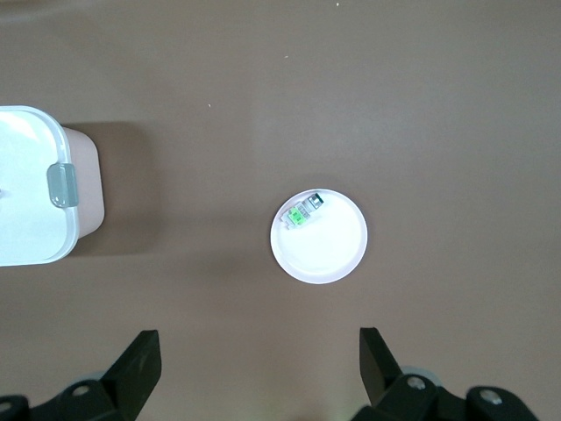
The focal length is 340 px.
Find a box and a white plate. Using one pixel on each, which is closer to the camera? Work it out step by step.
Box: pixel (26, 184), depth ≈ 50.2 cm
White plate: pixel (330, 249), depth ≈ 66.3 cm
Compare the depths: 50.2 < 66.3
Closer to the camera: box
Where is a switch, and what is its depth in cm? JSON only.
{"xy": [301, 212], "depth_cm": 63.0}
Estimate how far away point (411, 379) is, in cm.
10.7
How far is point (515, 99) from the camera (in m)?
0.623
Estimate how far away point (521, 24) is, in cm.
60.5
